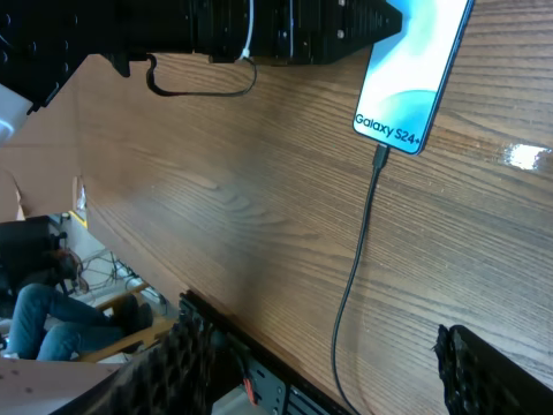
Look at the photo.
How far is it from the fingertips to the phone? 28.1 centimetres
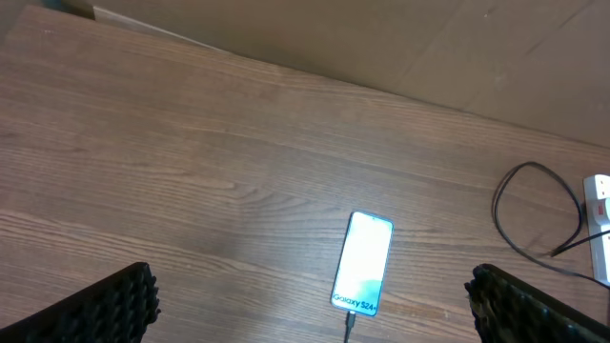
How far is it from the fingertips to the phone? 43.9 centimetres
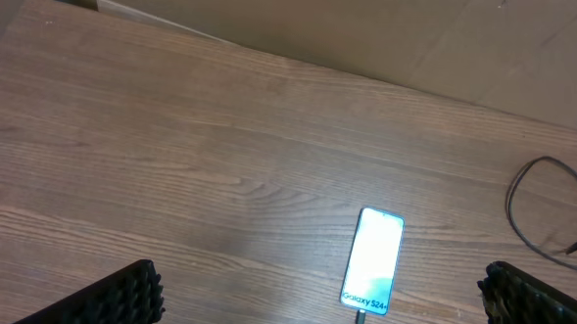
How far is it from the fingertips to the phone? 43.9 centimetres
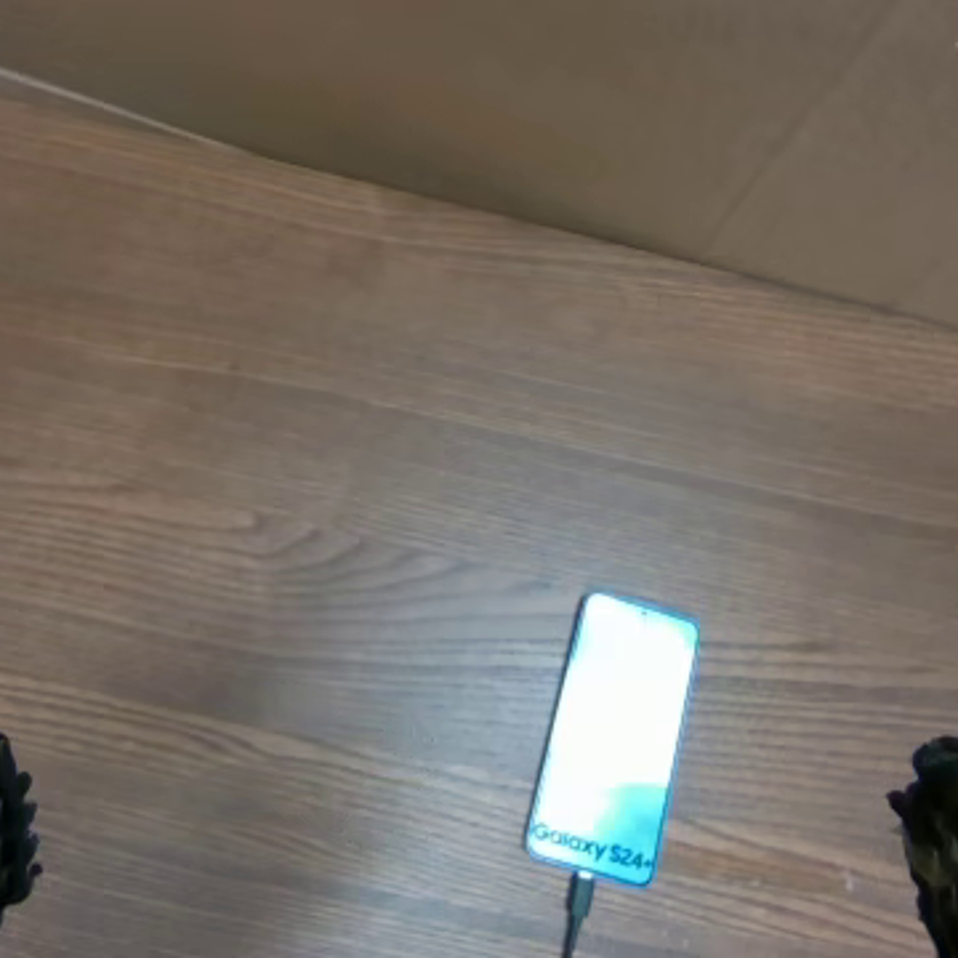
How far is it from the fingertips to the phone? 43.9 centimetres
